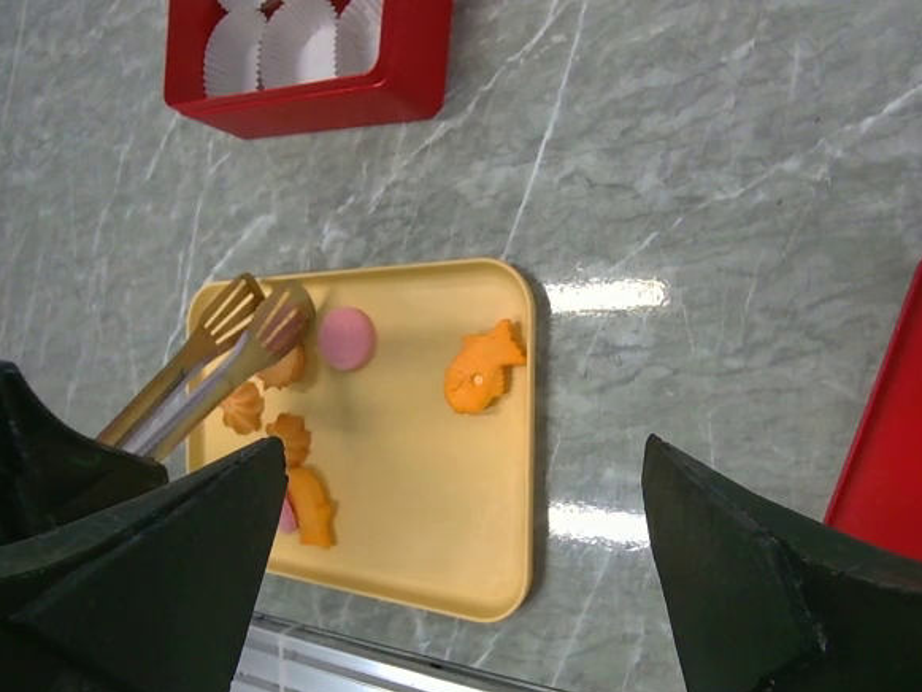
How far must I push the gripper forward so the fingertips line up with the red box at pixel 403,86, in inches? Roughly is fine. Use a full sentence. Measured along the approach axis, the fingertips are short of the red box at pixel 403,86 by 11 in.
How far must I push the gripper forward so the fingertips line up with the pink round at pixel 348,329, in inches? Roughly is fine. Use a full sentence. Measured along the approach axis, the fingertips are short of the pink round at pixel 348,329 by 9 in.
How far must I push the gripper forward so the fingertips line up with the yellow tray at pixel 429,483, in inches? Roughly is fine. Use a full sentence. Measured along the approach axis, the fingertips are short of the yellow tray at pixel 429,483 by 5 in.
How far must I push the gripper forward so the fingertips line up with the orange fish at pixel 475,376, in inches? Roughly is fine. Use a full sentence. Measured along the approach axis, the fingertips are short of the orange fish at pixel 475,376 by 6 in.
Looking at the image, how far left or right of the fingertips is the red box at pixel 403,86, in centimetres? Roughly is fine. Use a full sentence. I need to move sideways to line up with the red box at pixel 403,86, and the move is 4 cm left.
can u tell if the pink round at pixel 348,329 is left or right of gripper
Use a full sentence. To reach the pink round at pixel 348,329, the hand has to go left.
